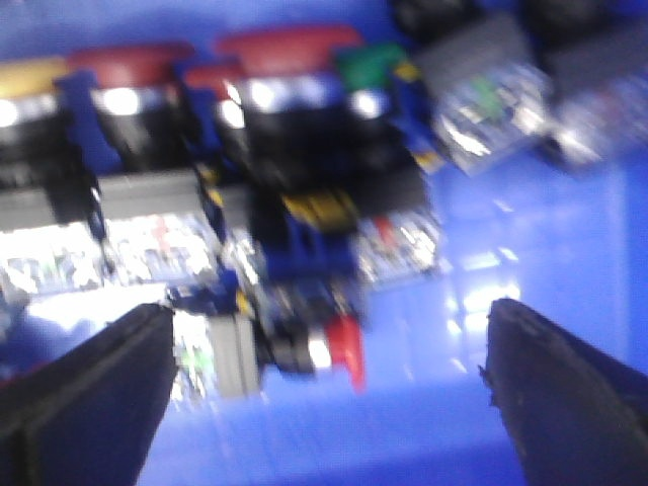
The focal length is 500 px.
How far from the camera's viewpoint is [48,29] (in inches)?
6.56

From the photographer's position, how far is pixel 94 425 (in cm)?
7.9

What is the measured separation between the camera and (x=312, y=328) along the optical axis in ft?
0.57

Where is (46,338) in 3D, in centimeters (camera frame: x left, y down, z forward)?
(11.0, 4.7, 19.7)

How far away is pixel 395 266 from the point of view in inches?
6.73

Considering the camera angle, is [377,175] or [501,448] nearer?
[377,175]

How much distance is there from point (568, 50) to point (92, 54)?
141 millimetres

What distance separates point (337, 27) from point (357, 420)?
16.7cm

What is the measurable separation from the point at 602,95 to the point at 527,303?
8.9 centimetres

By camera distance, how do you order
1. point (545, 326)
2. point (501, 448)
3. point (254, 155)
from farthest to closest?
point (501, 448) → point (254, 155) → point (545, 326)

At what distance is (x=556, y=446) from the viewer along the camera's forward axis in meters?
0.09

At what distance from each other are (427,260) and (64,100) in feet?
0.42

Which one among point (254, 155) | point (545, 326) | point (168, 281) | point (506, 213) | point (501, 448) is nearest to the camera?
point (545, 326)

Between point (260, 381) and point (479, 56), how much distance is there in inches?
5.17

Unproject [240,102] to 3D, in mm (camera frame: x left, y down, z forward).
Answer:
(23, -33, 138)

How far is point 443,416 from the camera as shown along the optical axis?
22.1 cm

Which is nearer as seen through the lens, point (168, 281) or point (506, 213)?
point (168, 281)

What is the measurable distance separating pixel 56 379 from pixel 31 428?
11 mm

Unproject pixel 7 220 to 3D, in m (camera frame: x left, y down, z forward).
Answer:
(0.102, 0.000, 0.160)

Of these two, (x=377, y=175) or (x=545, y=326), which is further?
(x=377, y=175)

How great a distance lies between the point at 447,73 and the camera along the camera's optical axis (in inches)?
6.00

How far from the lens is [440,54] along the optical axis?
15.2cm

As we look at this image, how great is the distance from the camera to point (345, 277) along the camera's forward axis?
13.6cm
